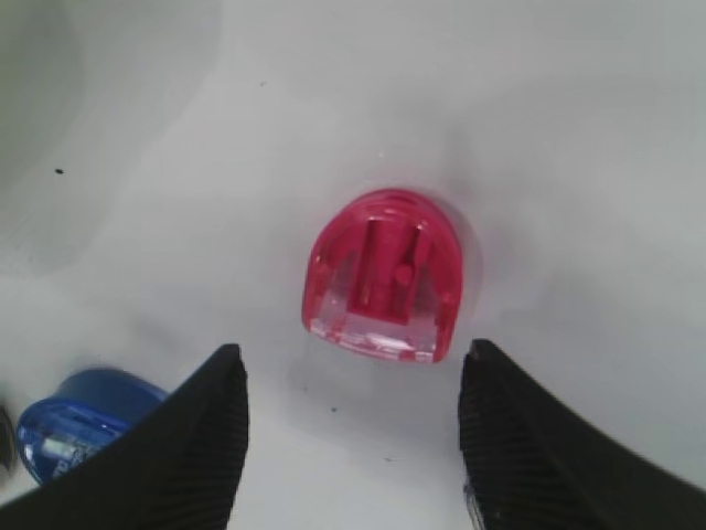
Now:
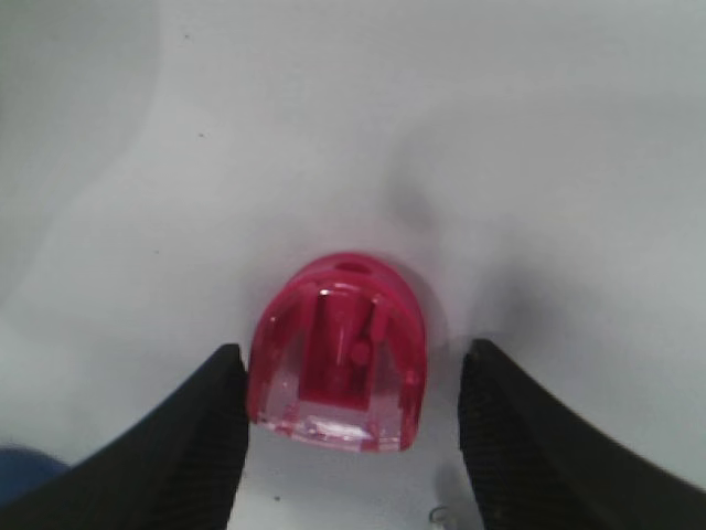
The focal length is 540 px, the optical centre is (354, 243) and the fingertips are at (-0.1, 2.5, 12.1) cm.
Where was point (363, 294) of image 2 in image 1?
[409, 220]
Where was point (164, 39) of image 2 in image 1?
out of view
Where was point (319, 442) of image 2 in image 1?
[363, 349]
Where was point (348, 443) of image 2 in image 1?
[388, 352]
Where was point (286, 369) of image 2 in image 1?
[337, 285]
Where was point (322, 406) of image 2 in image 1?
[367, 319]
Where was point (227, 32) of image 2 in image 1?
out of view
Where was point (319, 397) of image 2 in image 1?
[365, 311]
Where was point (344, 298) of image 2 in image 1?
[392, 224]
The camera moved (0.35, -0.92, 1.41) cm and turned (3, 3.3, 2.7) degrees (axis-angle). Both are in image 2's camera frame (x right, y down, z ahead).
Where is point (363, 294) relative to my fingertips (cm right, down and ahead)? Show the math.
Match in image 1: (409, 220)
Lens distortion: small
Corrected for the turn = (409, 220) rotated by (-3, -3.3, -2.7) degrees = (377, 247)
Parallax in y = 247 - 294 = -47 px
Pixels from centre = 247 - 243 = 4 px
Depth = (focal length * move down - pixels from centre * move ahead) / parallax = (540 * (-0.92) - 4 * 1.41) / (-47) = (-496.8 - 5.64) / (-47) = -502.44 / (-47) = 10.7 cm
Right of the camera = (x - centre x) * depth / focal length = (363 - 354) * 10.7 / 540 = 0.2 cm
Down from the camera = (y - centre y) * depth / focal length = (294 - 243) * 10.7 / 540 = 1.0 cm
From the fingertips = (right, down, depth) - fingertips = (0.2, 1.0, 10.7) - (-0.1, 2.5, 12.1) = (0.3, -1.5, -1.4) cm
Would the fingertips close on that exact spot? no
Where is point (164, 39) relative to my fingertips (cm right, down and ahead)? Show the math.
Match in image 1: out of view, so can't triangulate
Depth by eye ~ 11.9 cm
Right of the camera = (x - centre x) * depth / focal length = (164 - 354) * 11.9 / 540 = -4.2 cm
Down from the camera = (y - centre y) * depth / focal length = (39 - 243) * 11.9 / 540 = -4.5 cm
From the fingertips = (right, down, depth) - fingertips = (-4.2, -4.5, 11.9) - (-0.1, 2.5, 12.1) = (-4.1, -7.0, -0.2) cm
Would the fingertips close on that exact spot? no
